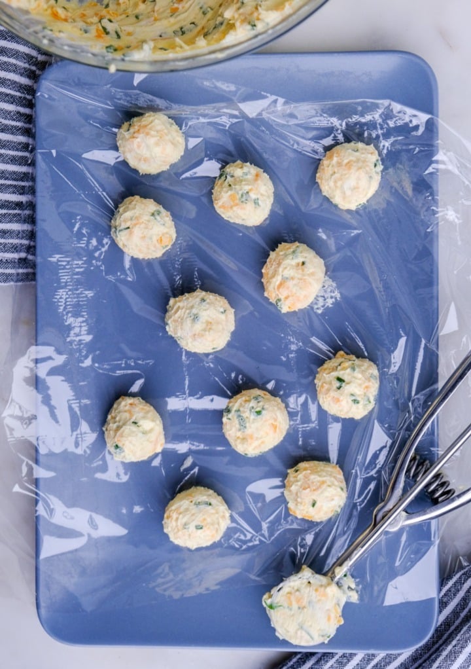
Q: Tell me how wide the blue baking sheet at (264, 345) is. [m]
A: It measures about 0.24 metres.
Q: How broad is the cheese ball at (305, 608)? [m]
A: I'd estimate 0.05 metres.
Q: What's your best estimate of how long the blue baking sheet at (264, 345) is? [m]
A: 0.36 metres or so.
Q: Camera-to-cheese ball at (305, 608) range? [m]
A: 0.60 metres or so.
